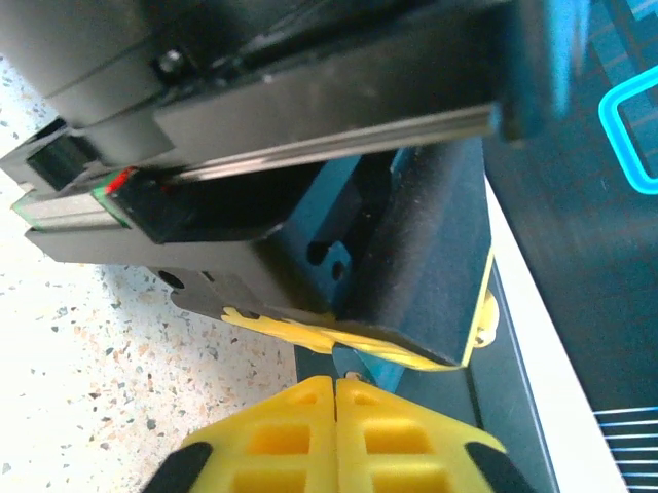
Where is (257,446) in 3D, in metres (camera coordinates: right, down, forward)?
(-0.013, 0.035, 0.072)

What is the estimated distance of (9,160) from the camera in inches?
2.86

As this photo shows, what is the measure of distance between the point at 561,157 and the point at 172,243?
0.561 metres

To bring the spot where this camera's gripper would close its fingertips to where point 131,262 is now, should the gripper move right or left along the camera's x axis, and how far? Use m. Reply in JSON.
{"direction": "left", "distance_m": 0.035}

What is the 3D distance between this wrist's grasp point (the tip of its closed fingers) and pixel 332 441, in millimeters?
29

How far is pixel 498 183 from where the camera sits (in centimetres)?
55.5

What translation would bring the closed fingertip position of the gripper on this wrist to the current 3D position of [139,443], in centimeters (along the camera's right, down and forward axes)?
(-6.9, 3.4, 4.8)

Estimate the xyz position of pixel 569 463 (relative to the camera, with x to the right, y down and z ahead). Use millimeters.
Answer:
(252, 226, 421)

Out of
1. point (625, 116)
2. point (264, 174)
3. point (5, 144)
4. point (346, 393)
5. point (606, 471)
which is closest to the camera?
point (264, 174)

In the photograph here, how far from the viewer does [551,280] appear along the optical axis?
0.546 meters

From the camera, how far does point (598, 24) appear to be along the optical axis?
17.87 inches

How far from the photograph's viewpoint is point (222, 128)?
0.132 ft

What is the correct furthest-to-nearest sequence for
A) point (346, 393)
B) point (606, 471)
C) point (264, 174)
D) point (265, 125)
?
point (606, 471) → point (346, 393) → point (264, 174) → point (265, 125)

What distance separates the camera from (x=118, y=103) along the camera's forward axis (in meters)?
0.048

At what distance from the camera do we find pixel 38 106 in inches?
6.09

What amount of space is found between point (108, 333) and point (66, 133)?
0.345ft

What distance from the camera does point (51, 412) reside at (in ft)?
0.415

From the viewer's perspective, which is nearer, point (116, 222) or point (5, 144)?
point (116, 222)

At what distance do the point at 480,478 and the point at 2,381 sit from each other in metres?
0.137

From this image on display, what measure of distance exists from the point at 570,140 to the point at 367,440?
0.543 meters

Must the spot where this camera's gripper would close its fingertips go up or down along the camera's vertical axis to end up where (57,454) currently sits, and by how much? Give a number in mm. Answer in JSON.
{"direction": "down", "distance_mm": 29}

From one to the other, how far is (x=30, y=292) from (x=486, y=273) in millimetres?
143

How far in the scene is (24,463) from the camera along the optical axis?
118 millimetres

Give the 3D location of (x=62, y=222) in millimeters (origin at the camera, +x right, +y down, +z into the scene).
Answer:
(-49, -5, 72)

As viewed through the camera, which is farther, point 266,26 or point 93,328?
point 93,328

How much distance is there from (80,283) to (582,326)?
588mm

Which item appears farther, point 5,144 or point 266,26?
point 5,144
